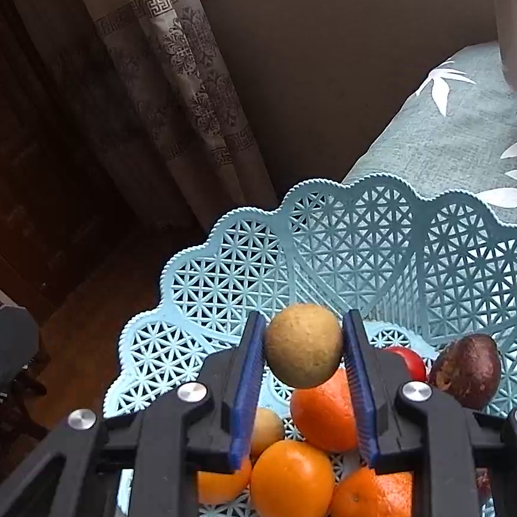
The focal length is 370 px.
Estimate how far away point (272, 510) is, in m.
0.120
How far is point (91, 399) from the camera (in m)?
1.079
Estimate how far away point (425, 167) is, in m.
0.256
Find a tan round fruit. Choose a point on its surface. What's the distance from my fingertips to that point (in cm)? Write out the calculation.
Where the fingertips would meet: at (306, 329), depth: about 12.9 cm
Tan round fruit: at (304, 352), depth: about 10.2 cm
Ahead = object depth - fingertip depth = 10.2 - 12.9 = -2.7 cm
Right of the fingertips: about -0.1 cm
Down from the fingertips: about -0.1 cm
Distance = sqrt(ahead^2 + right^2 + down^2) = sqrt((-2.7)^2 + (-0.1)^2 + (-0.1)^2) = 2.7 cm
